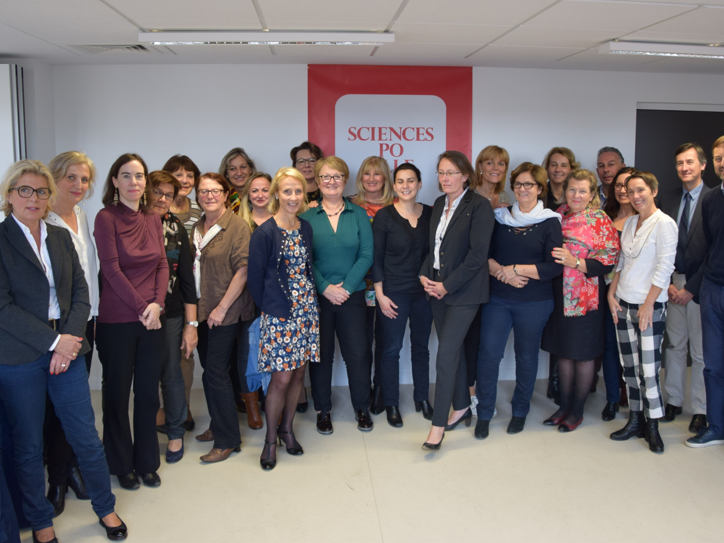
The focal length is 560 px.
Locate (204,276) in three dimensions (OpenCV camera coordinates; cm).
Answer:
(-97, 3, 348)

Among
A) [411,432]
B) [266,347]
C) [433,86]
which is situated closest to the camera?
[266,347]

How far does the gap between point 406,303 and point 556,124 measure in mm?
2440

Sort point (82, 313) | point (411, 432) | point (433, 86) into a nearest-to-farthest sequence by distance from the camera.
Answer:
point (82, 313) < point (411, 432) < point (433, 86)

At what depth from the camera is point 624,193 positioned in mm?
3770

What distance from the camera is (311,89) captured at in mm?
4801

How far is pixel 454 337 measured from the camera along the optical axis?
11.5ft

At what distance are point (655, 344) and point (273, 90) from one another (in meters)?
3.52

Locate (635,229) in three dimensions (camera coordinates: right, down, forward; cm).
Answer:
(174, -27, 353)

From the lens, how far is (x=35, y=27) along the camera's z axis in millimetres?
3583

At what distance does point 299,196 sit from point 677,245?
8.42 ft

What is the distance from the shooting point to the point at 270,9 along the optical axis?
10.6ft

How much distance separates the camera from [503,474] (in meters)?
3.27

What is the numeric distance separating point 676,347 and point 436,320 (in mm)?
1829

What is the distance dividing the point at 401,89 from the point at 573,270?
89.6 inches

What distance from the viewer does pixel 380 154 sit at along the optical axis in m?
4.90

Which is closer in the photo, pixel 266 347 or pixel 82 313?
pixel 82 313

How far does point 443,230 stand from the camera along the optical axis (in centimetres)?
356

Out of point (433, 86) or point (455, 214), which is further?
point (433, 86)

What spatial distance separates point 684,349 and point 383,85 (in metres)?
3.16

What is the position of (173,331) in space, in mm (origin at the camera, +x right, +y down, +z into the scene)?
(-1123, 359, 3396)

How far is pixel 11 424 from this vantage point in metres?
2.52

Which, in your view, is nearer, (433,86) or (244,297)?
(244,297)
